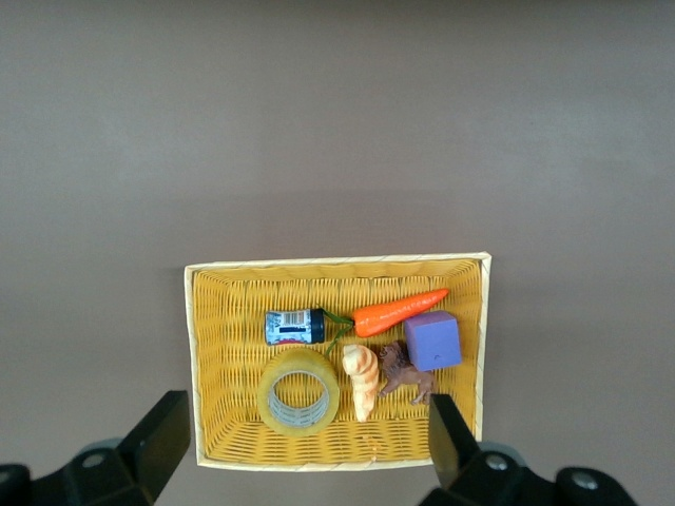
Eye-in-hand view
[request] Work out how far the point at column 255, row 293 is from the tray located at column 338, row 261. (Unit: inches) Just the number.
[reply] 5.5
[request] how about the tray located at column 338, row 261, is it farther than 10 inches from the camera
True or false?
[reply] true
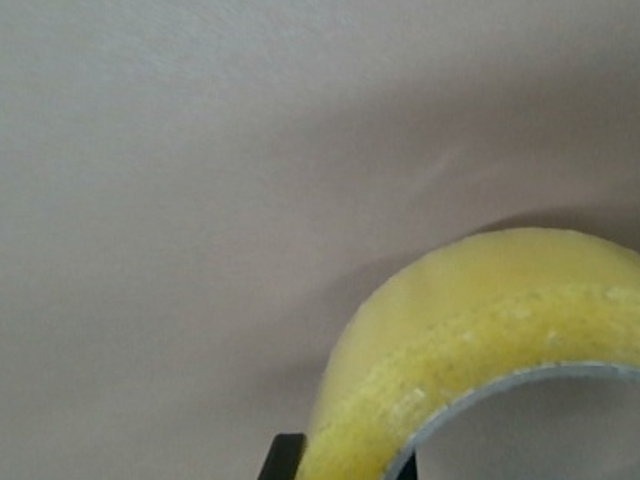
[request] Work out how far the tape located at column 577, row 407 is from the point at column 385, row 68. (Unit: inches) Just the number.
[reply] 4.7
[request] how about the point at column 137, row 142, is it farther than 6 inches from the camera
True or false?
[reply] true
